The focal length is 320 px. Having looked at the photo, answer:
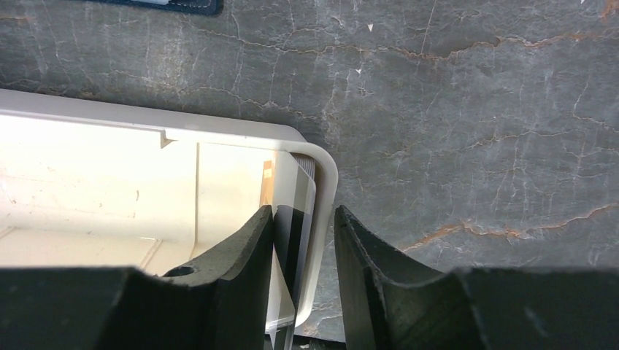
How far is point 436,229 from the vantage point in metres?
0.217

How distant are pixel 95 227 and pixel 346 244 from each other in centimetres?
17.1

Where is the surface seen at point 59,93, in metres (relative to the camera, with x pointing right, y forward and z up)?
(-0.138, 0.174, 0.046)

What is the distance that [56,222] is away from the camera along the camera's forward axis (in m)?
0.190

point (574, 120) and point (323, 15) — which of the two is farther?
point (574, 120)

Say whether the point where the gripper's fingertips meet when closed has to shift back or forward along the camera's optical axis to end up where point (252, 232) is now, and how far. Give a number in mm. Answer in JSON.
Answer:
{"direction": "back", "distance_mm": 43}

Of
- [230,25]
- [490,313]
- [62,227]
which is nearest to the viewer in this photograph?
[490,313]

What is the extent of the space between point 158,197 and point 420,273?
168 mm

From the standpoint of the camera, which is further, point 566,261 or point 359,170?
point 566,261

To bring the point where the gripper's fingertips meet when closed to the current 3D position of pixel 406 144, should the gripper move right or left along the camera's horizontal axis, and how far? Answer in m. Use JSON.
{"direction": "right", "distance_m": 0.063}

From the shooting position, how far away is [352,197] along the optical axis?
20.5 centimetres

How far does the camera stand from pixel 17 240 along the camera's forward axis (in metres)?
0.184

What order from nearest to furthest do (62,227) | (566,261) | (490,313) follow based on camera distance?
(490,313) → (62,227) → (566,261)

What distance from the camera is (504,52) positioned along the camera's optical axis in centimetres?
18.4

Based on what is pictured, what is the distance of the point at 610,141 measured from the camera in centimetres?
20.7

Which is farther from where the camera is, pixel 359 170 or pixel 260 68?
pixel 359 170

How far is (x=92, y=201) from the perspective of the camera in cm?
18.9

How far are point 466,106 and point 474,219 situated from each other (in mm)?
79

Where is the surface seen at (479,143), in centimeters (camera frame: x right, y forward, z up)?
(10.9, 20.0, 2.1)

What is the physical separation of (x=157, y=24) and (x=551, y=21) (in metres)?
0.221

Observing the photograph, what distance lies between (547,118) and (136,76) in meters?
0.249

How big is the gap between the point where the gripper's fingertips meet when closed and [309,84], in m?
0.077

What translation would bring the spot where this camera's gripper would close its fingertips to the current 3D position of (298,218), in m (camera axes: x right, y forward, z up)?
(-0.002, -0.017, -0.001)

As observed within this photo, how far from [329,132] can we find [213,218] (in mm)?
90

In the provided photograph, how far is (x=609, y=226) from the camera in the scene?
22.7 centimetres

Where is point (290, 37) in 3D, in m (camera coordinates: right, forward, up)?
(-0.009, 0.173, 0.076)

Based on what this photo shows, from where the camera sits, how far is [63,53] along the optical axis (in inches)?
6.60
